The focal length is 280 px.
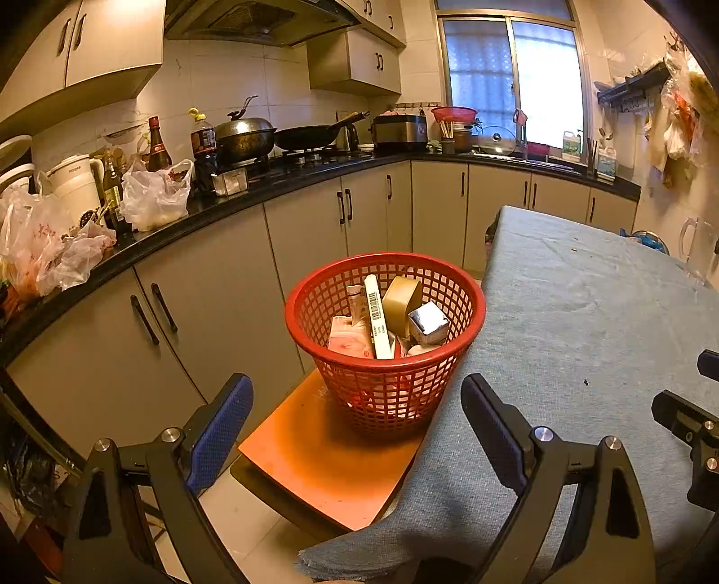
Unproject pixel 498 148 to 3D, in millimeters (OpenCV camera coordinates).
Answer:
(1029, -1101, 1615)

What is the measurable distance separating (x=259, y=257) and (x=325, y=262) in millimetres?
331

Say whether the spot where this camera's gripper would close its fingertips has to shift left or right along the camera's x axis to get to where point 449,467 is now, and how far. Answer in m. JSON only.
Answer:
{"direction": "right", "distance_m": 0.053}

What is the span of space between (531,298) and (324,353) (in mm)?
230

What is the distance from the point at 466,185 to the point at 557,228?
1087 mm

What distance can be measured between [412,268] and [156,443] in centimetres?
34.4

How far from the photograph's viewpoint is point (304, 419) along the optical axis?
360mm

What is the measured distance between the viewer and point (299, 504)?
29.1 centimetres

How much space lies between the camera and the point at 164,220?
0.479m

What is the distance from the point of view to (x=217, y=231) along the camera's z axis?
59.1 cm

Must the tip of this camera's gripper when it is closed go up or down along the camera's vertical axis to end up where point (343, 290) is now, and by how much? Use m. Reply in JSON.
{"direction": "up", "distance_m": 0.046}

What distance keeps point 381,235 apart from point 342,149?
2.463 ft

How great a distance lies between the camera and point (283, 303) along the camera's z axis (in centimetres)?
86.9

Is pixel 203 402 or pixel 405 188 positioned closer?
pixel 203 402

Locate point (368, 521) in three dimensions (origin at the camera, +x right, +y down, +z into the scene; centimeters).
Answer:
(1.2, 25.0, 23.6)

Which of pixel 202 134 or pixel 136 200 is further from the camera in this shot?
pixel 202 134

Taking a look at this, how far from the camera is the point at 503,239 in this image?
1.345 feet

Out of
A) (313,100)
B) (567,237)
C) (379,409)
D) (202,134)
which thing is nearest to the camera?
(379,409)

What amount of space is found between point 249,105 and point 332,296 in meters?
1.276

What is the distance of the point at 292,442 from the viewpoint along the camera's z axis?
0.329 metres

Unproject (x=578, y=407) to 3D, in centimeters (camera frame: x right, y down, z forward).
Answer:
(16.4, 8.1, 14.4)

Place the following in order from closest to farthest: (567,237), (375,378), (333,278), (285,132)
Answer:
1. (375,378)
2. (333,278)
3. (567,237)
4. (285,132)

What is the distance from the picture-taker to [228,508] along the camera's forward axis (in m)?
0.616

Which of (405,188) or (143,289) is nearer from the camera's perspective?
(143,289)

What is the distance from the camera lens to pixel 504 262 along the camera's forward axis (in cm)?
33.8

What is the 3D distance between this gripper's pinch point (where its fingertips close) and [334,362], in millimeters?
84

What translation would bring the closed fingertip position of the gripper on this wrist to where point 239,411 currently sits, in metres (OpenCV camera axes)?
(-0.045, 0.009, -0.037)
